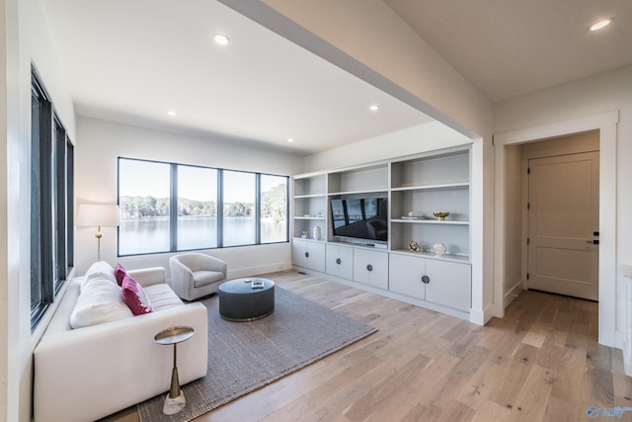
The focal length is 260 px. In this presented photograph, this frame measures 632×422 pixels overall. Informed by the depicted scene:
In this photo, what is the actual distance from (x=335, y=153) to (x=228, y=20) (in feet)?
12.7

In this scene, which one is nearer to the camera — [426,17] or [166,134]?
[426,17]

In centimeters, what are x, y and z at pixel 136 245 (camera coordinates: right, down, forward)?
(-291, 56, 426)

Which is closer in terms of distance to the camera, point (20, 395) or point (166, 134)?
point (20, 395)

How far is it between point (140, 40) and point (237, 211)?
11.9 feet

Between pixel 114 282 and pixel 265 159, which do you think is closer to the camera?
pixel 114 282

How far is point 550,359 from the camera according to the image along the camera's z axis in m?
2.40

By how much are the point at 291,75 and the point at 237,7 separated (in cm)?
153

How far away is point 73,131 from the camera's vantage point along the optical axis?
3.36 m

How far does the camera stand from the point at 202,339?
6.87ft

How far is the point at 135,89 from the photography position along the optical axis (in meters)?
2.92

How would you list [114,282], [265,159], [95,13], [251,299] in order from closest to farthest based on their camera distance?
[95,13], [114,282], [251,299], [265,159]

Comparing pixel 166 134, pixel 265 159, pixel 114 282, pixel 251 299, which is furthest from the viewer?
pixel 265 159

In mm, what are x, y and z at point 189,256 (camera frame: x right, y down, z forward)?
(-2060, 737, 4262)

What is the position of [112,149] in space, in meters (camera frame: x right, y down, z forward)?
(-3.10, -0.93, 3.99)

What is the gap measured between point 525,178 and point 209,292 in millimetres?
5487

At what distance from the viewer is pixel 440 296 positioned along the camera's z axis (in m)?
3.50

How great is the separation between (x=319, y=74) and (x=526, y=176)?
13.3 feet

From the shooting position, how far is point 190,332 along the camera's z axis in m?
1.90

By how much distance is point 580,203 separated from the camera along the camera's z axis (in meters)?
3.93

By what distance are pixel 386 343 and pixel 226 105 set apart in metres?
3.32

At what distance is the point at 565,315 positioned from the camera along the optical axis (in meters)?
3.36

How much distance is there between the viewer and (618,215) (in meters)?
2.55
